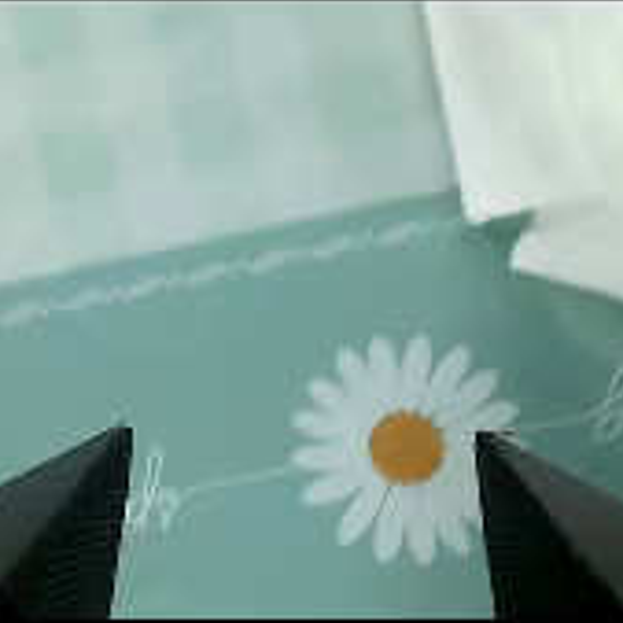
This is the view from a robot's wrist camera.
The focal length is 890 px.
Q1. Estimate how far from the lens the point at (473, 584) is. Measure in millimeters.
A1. 450mm

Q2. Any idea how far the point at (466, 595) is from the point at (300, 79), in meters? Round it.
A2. 0.29m

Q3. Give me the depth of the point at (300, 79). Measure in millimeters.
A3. 479mm

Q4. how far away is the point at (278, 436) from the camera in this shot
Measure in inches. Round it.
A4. 18in

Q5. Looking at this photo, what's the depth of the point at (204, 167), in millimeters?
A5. 479mm

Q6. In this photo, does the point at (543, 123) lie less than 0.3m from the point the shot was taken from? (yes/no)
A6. no

